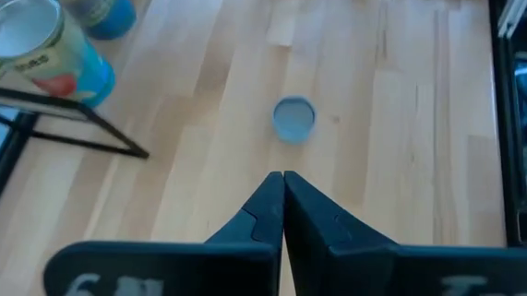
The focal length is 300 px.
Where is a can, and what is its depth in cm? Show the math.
Location: (35, 38)
Endpoints: (25, 77), (74, 20)
Span in pixels = √((74 - 25)² + (77 - 20)²) = 75 px
Actual span ≈ 6.3 cm
Depth = focal length × actual span / span in pixels = 300 × 6.3 / 75 = 25.2 cm
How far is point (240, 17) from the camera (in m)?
0.536
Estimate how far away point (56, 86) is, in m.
0.273
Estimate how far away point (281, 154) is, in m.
0.445
